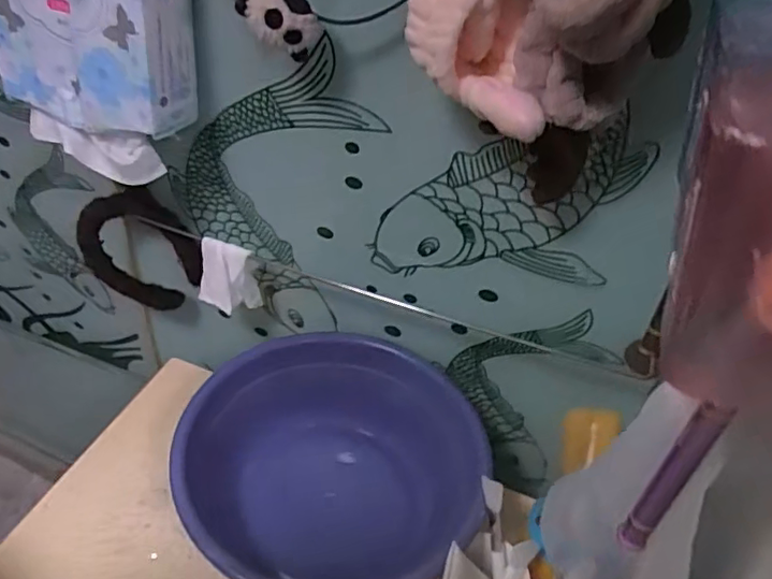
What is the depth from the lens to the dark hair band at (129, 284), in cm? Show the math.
Edge pixels: (82, 208), (185, 300)
Physical span parallel to the image plane: about 18.0 cm
Apparent span = sqrt((185 - 82)^2 + (300 - 208)^2) = 138 px
Focal length: about 620 px
Depth = focal length * physical span / apparent span = 620 * 18.0 / 138 = 80.9 cm
